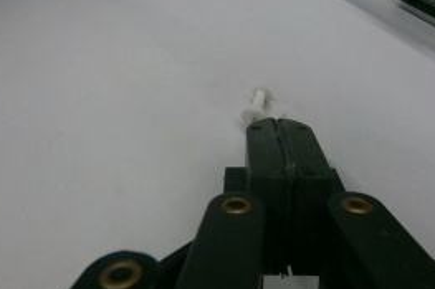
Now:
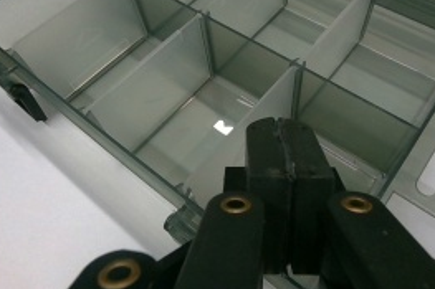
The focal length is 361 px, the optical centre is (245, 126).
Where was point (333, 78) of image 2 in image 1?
out of view
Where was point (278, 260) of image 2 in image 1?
on the gripper
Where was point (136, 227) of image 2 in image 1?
out of view
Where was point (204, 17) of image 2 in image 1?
out of view
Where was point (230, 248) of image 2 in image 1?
on the gripper
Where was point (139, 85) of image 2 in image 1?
out of view
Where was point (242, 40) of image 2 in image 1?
out of view
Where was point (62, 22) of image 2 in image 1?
out of view
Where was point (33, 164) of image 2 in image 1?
out of view
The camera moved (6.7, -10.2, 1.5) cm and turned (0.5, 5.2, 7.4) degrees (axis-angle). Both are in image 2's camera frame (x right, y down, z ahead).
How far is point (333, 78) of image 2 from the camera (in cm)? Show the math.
In image 1: out of view, so can't triangulate
Estimated depth ≈ 18.0 cm
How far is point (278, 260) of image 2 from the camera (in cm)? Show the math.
In image 1: it moves with the camera, so can't triangulate
Estimated depth ≈ 7.7 cm
